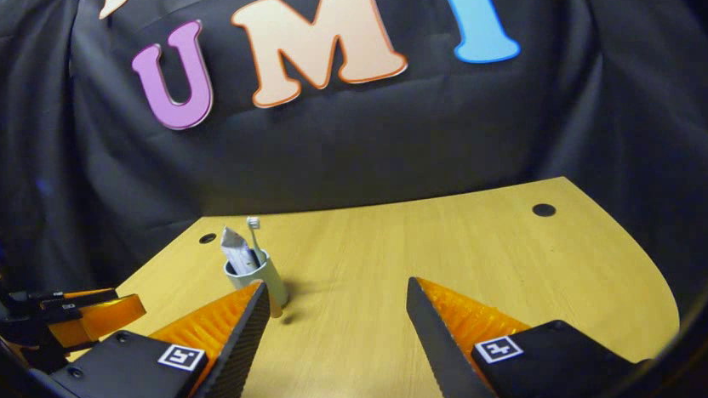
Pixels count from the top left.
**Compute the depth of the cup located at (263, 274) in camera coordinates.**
0.38 meters

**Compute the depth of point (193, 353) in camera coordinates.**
0.07 meters

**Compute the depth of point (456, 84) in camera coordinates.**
0.57 meters

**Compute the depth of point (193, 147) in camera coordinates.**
0.70 meters

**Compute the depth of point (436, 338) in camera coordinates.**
0.10 meters

